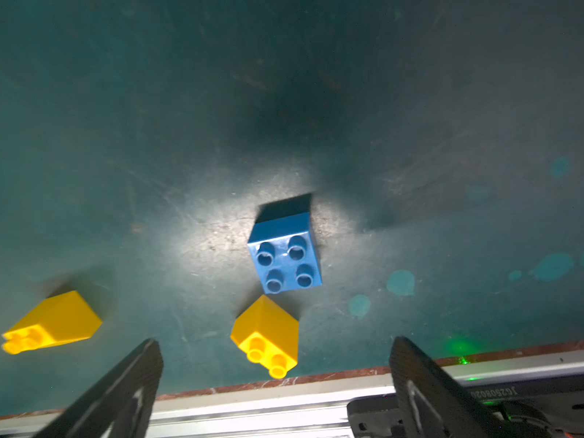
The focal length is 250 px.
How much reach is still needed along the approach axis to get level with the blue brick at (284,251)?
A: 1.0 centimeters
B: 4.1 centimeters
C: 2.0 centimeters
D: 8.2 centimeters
B
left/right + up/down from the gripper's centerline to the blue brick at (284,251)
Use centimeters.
0.7 centimeters right, then 1.8 centimeters up
